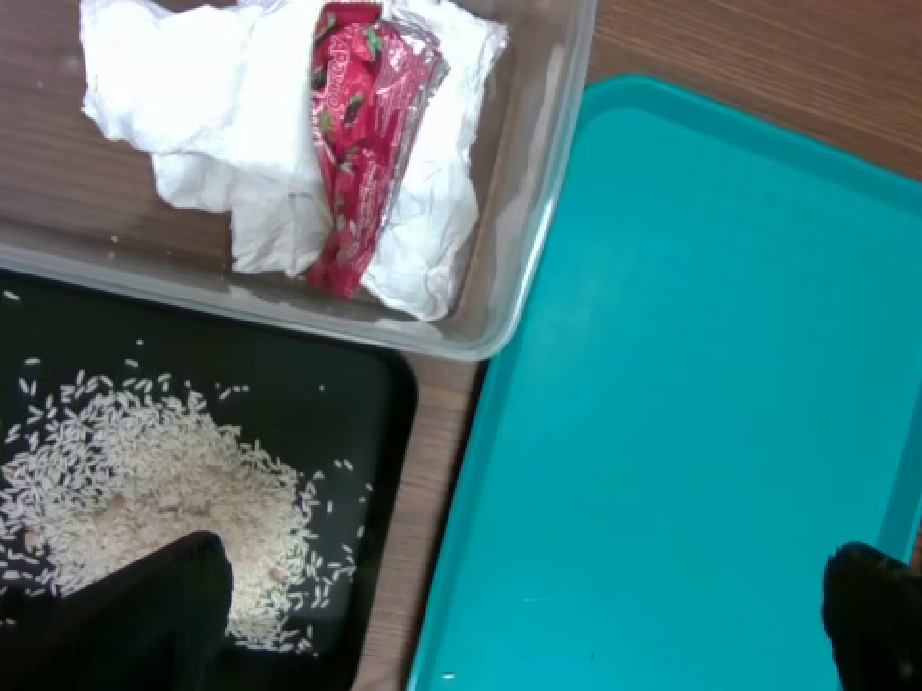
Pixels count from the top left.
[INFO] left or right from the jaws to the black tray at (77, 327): left
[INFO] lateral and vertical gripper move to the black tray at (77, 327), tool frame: 21.7 cm left, 4.9 cm down
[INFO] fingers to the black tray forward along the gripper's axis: 19.9 cm
